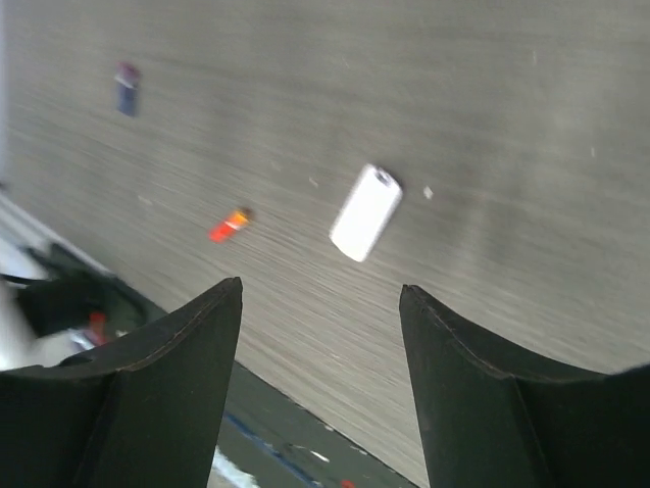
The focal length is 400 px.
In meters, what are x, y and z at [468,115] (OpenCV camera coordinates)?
(0.077, -0.069, 0.213)

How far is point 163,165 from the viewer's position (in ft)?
1.182

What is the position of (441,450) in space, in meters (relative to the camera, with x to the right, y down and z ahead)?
(0.028, 0.050, 0.095)

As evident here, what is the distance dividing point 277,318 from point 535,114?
0.729ft

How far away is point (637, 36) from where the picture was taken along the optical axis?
0.170m

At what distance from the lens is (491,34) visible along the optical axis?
0.200m

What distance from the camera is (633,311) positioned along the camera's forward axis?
18.7 centimetres

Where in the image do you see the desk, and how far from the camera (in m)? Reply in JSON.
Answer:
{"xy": [509, 152], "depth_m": 0.205}

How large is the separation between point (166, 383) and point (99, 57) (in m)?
0.416

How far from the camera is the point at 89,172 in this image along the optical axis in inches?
16.98

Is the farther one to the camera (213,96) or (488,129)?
(213,96)

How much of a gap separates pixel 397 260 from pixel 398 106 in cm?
9.2

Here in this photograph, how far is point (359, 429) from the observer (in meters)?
0.289

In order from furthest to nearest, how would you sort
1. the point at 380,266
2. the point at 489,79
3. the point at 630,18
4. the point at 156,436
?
the point at 380,266, the point at 489,79, the point at 630,18, the point at 156,436

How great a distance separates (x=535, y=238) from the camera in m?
0.205

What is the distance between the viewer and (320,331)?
0.293m

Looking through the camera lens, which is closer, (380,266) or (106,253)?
(380,266)

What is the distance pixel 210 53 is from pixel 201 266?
17.6 cm
